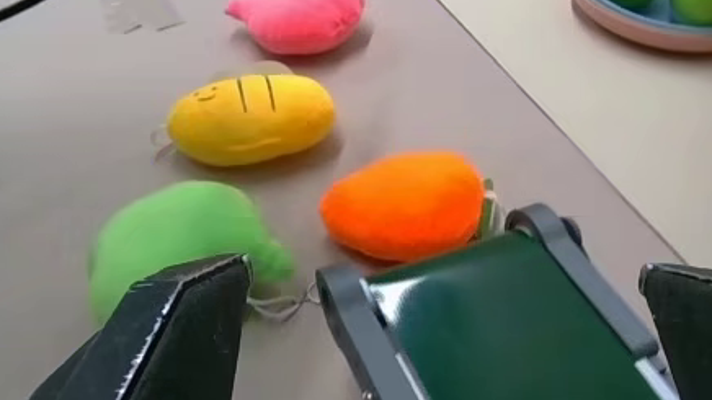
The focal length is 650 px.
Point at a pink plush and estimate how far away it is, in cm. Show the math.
Pixel: (298, 10)
Edges: (226, 12), (364, 12)
Apparent span = 364 − 226 = 138 px
Actual span ≈ 10.9 cm
Depth = focal length × actual span / apparent span = 650 × 10.9 / 138 = 51.3 cm
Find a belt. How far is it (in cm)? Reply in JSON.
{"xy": [541, 376], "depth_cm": 23.8}
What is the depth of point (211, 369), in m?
0.082
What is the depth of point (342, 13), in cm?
49.2
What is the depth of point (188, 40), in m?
0.517
